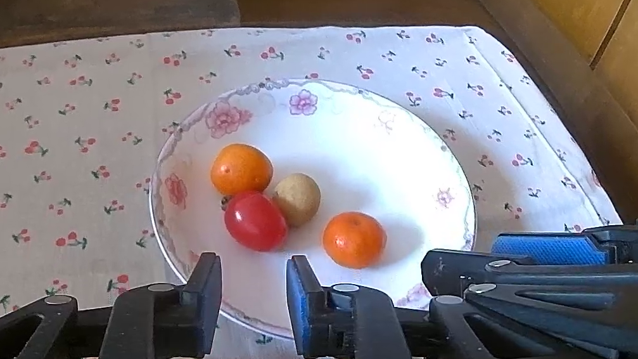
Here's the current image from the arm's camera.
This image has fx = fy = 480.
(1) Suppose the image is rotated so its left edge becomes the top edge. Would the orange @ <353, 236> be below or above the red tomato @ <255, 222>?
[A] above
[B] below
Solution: B
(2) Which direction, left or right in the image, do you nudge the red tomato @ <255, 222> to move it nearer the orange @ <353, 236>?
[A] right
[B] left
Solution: A
